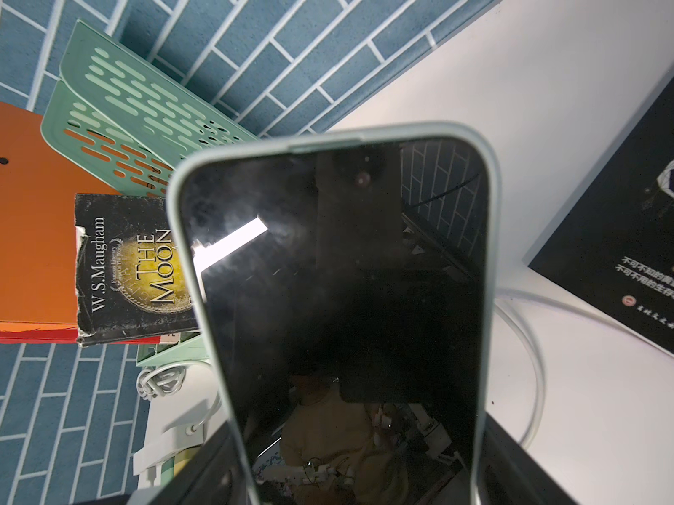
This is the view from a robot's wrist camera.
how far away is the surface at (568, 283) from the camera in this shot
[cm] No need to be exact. 20 centimeters
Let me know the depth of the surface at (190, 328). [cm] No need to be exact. 34 centimeters
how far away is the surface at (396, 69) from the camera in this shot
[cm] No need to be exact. 41 centimeters
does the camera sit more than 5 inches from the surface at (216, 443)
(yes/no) no
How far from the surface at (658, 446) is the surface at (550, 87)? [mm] 272 millimeters
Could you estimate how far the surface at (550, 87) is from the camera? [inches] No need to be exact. 10 inches
